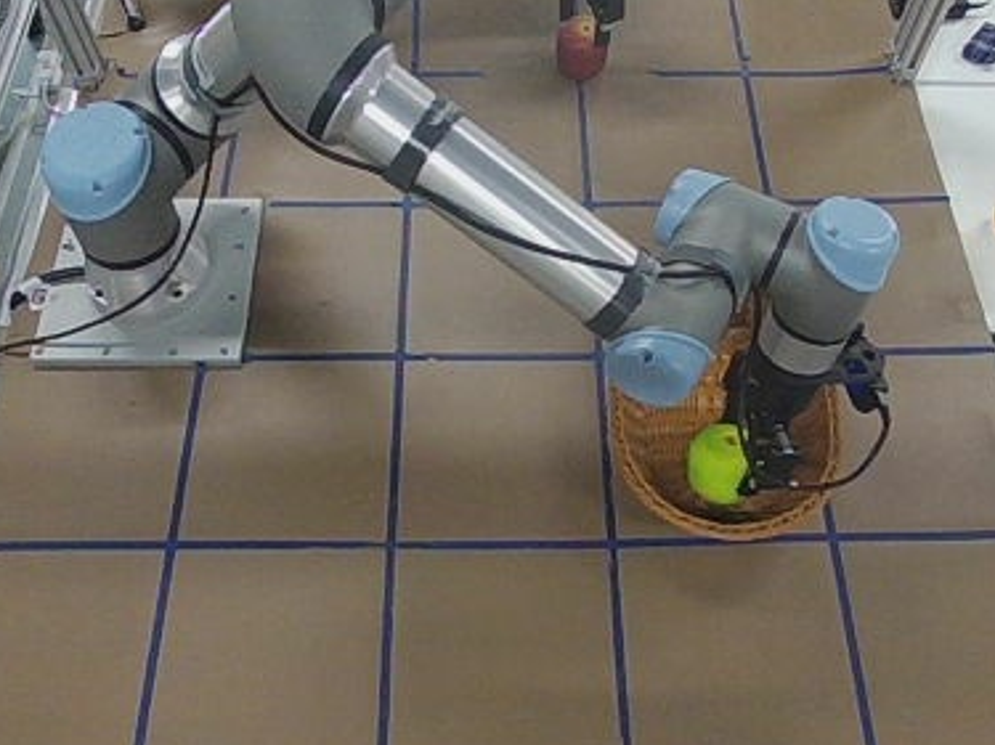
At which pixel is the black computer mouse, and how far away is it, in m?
(991, 43), 1.533 m
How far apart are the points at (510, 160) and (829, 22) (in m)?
0.952
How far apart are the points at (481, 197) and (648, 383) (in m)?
0.197
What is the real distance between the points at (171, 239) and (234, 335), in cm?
13.5
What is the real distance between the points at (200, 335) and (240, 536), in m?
0.267
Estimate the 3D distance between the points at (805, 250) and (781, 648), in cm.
42.6
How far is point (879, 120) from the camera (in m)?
1.372
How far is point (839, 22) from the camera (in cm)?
147.3
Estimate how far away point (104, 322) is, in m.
1.188
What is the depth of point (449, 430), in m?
1.132
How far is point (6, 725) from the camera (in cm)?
97.6
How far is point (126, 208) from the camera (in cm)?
104.4
